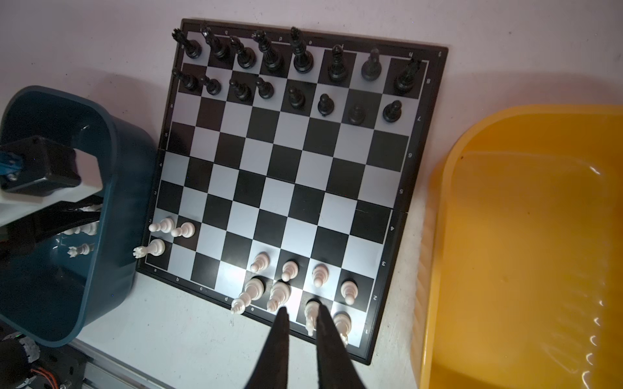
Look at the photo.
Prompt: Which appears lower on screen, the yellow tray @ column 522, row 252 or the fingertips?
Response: The fingertips

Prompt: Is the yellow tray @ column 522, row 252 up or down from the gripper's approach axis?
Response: Down

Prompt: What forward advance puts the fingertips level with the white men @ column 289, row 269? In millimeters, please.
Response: Around 98 millimeters

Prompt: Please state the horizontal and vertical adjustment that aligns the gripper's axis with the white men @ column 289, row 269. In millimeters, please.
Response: Left: 7 millimeters and down: 71 millimeters

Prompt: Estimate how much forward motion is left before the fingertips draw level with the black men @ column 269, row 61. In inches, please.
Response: Around 7.4 inches

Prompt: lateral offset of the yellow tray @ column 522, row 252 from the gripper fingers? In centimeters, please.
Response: Right: 19.9 centimeters

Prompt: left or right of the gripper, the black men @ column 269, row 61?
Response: Left

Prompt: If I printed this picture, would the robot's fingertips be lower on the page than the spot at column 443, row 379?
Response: No

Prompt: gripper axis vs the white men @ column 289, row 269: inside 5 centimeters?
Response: No

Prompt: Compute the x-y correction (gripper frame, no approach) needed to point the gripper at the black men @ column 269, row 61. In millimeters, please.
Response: Left: 26 millimeters and up: 100 millimeters

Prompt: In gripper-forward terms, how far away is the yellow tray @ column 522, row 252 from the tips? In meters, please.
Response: Around 0.087 meters

